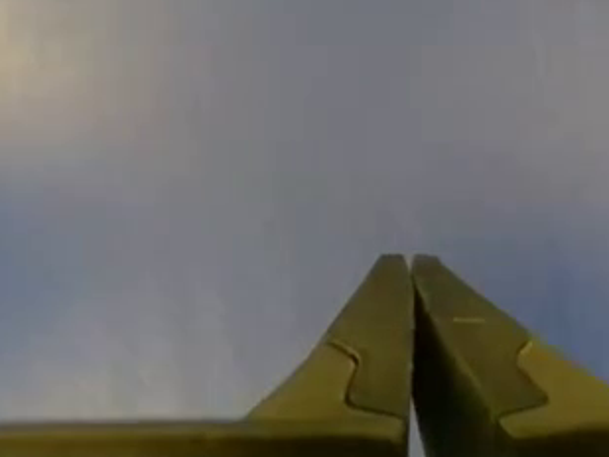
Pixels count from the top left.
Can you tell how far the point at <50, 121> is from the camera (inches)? Approximately 9 inches
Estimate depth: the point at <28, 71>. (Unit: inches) Approximately 9 inches
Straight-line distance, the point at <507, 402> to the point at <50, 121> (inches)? Approximately 8 inches
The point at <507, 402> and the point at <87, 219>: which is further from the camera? The point at <87, 219>
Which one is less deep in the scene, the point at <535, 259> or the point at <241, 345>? The point at <535, 259>
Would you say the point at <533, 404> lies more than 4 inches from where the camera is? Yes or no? No
